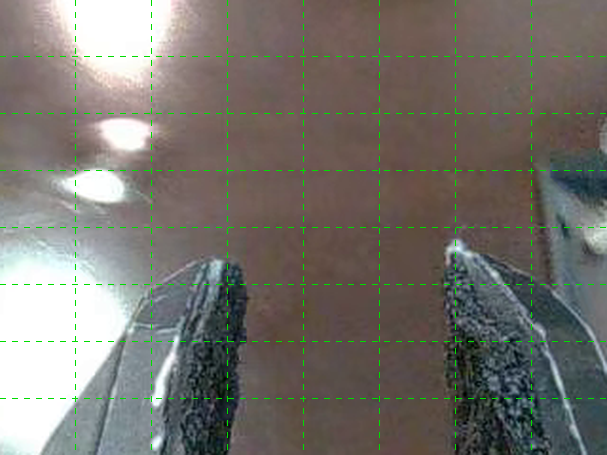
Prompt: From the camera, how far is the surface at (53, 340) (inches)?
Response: 8.4 in.

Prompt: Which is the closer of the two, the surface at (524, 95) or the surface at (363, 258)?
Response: The surface at (363, 258).

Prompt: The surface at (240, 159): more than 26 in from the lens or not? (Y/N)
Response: N.

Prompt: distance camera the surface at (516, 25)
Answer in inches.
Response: 13.0 in.

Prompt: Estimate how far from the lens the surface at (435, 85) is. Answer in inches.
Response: 11.8 in.

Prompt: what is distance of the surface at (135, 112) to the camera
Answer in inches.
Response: 10.8 in.

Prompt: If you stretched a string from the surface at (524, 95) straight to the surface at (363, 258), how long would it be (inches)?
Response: 4.2 in.

